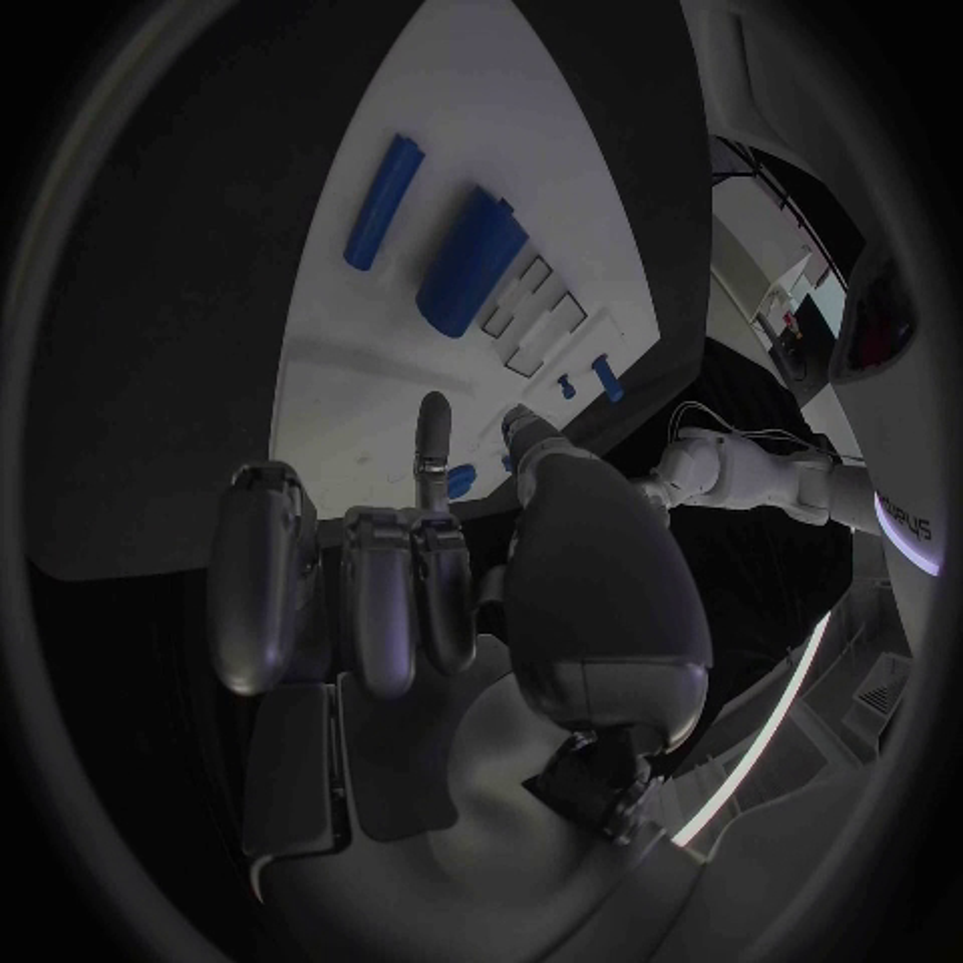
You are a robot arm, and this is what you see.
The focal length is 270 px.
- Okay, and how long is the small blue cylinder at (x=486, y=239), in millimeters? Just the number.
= 60
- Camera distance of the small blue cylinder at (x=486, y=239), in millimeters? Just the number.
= 103
